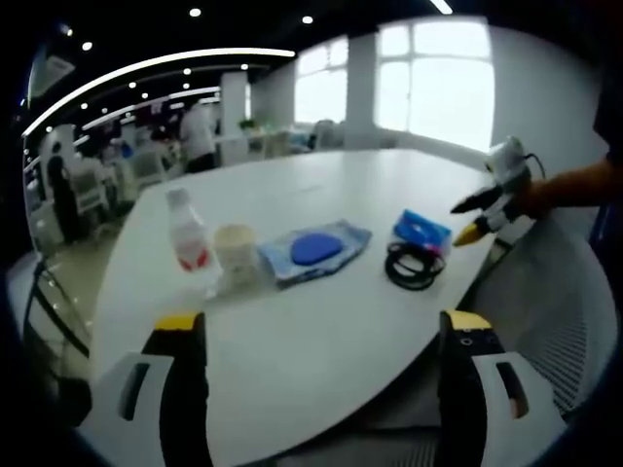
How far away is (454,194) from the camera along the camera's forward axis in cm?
76.9

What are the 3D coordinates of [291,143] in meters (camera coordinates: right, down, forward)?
(-0.444, -1.338, 3.008)

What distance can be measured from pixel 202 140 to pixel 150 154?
721 mm

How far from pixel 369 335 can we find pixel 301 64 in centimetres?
515.9

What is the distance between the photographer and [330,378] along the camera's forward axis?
0.191 m

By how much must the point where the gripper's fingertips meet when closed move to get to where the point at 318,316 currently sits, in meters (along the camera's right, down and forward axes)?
(0.001, 0.072, 0.149)

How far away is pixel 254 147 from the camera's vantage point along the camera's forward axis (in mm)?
3119

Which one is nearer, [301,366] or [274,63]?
[301,366]

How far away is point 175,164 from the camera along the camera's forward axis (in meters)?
2.159

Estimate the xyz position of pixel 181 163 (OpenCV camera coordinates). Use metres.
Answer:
(-1.900, -0.900, 2.273)

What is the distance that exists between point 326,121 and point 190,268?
3055 mm

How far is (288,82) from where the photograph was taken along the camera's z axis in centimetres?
410.5

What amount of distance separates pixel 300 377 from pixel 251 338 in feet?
0.277

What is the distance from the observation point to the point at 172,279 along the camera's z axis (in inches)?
12.13

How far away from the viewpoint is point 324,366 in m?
0.206

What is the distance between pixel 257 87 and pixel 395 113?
4.977m

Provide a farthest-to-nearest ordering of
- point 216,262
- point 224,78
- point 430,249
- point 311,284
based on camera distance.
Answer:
1. point 224,78
2. point 430,249
3. point 216,262
4. point 311,284

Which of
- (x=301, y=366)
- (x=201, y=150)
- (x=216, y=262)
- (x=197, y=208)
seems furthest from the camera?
(x=201, y=150)

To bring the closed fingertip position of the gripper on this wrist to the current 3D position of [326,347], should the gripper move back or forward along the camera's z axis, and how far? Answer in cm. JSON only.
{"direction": "forward", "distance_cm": 10.5}

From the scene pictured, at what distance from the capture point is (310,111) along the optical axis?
3898mm

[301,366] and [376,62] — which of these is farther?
[376,62]

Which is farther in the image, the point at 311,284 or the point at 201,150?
the point at 201,150

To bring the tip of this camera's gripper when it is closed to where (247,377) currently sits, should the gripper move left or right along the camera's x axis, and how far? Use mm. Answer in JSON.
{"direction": "left", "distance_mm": 81}

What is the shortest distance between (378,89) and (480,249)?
3005 millimetres

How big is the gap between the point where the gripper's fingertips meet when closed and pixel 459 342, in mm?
87

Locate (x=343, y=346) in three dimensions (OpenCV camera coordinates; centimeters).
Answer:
(2.9, 14.8, 23.1)

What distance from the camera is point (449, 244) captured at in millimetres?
431
